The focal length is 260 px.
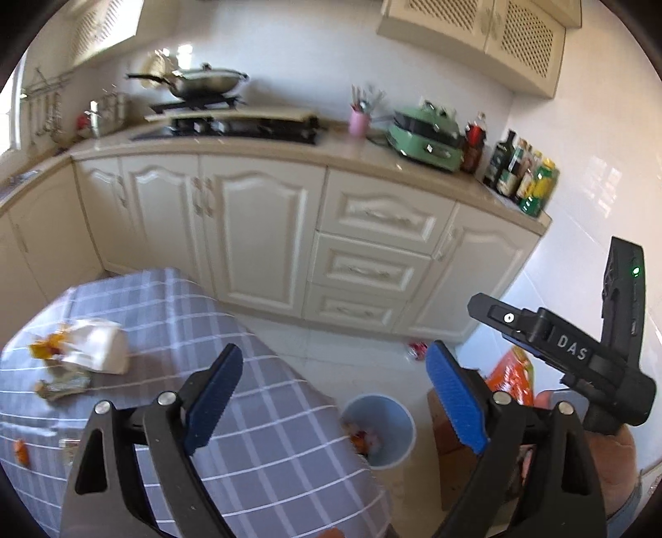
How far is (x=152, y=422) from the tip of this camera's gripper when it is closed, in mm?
95

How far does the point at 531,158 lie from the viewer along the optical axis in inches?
26.73

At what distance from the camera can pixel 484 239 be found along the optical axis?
0.767 m

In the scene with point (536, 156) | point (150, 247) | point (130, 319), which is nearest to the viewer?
point (130, 319)

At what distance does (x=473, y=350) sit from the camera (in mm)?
1059

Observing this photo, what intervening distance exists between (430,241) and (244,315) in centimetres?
88.0

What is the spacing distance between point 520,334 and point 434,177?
0.703 metres

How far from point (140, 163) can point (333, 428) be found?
991mm

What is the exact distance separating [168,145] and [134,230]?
0.465 metres

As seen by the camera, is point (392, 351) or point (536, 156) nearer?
point (536, 156)

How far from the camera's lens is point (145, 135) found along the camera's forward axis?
71.6 centimetres

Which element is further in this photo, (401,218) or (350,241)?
(350,241)

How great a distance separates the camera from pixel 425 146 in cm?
70.3

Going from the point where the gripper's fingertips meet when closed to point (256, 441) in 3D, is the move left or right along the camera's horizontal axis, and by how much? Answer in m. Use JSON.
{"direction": "left", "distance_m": 0.071}

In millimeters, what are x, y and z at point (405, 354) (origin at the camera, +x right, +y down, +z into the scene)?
(354, 376, 1165)

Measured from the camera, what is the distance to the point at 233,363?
99 mm

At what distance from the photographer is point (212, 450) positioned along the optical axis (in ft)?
0.578

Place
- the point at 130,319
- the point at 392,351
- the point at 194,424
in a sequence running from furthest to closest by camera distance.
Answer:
the point at 392,351 > the point at 130,319 > the point at 194,424

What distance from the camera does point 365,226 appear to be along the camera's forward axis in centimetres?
78.7

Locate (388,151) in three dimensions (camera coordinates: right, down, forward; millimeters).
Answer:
(203, -460, 839)

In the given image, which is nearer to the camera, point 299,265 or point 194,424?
point 194,424

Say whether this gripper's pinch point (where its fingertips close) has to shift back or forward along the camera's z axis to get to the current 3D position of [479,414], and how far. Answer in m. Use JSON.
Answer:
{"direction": "back", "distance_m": 0.068}

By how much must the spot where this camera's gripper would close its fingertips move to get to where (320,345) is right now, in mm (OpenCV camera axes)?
(-57, 275, 991)

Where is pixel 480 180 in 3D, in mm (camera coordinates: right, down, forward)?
(625, -407, 893)

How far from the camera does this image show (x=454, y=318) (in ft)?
3.411

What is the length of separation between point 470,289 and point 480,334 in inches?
11.54

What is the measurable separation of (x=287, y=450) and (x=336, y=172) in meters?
0.667
